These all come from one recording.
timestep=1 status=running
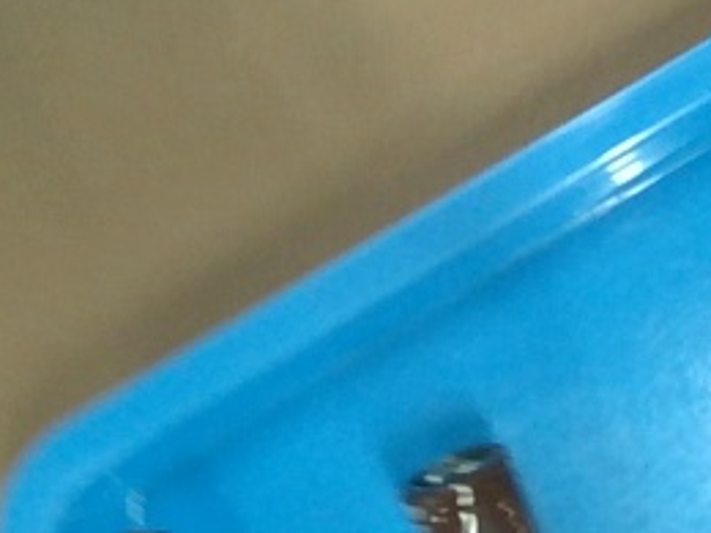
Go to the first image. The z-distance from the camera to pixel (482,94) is 28.3 centimetres.
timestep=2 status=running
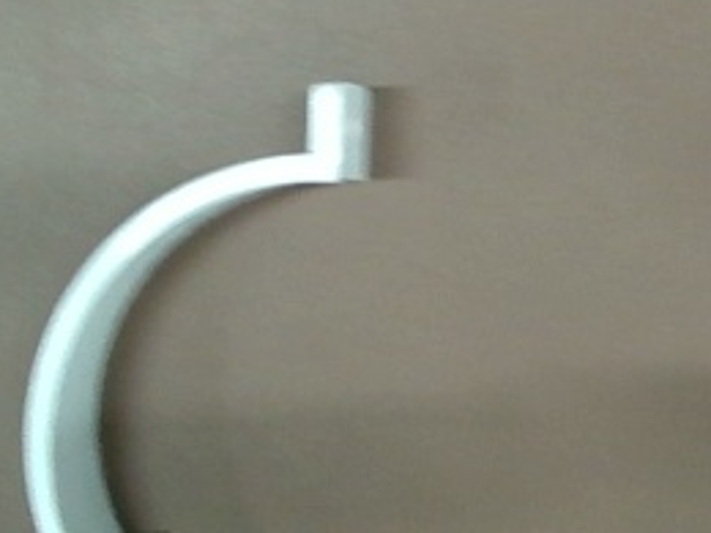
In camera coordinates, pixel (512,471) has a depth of 29.9 centimetres.
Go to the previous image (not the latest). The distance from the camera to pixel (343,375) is 29.2 centimetres.
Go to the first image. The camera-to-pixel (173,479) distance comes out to 29.8 centimetres.
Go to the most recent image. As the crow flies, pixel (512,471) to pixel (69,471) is 12.3 centimetres.
